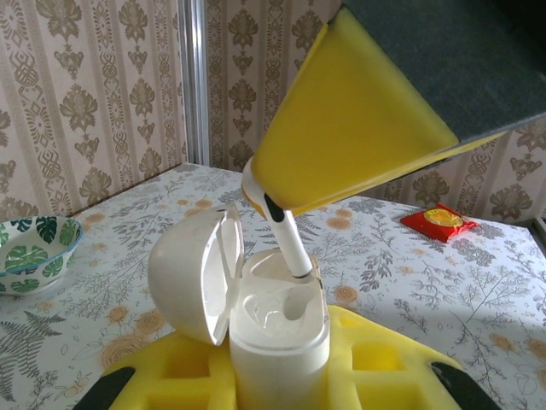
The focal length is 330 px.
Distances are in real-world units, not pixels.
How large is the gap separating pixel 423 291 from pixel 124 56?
61.3 cm

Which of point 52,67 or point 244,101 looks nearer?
point 52,67

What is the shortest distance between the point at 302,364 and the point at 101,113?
622 mm

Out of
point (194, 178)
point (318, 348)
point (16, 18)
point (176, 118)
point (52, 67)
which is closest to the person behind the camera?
point (318, 348)

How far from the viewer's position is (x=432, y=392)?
0.176ft

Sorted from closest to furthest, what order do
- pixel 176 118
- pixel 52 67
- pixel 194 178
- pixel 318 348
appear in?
pixel 318 348
pixel 52 67
pixel 194 178
pixel 176 118

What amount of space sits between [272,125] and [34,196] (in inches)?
21.56

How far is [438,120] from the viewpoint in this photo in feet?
0.206

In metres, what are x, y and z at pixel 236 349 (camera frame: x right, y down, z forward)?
(-0.007, 0.026, 0.060)

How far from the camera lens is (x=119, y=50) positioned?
1.883 ft

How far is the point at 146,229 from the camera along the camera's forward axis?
1.673 feet

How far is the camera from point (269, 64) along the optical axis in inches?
27.21

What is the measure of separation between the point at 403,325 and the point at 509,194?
1.374 ft

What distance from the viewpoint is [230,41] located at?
704 mm

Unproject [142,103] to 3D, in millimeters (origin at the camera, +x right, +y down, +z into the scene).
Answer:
(-262, -200, 651)

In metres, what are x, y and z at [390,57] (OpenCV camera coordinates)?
(0.022, -0.028, 0.062)

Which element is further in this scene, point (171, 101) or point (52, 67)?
point (171, 101)

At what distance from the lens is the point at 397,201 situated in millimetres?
697

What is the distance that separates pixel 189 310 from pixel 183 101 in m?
0.776

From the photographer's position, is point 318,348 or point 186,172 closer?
point 318,348

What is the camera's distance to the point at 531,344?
1.112 feet

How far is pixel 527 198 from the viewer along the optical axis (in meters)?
0.602

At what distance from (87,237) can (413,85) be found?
1.700ft
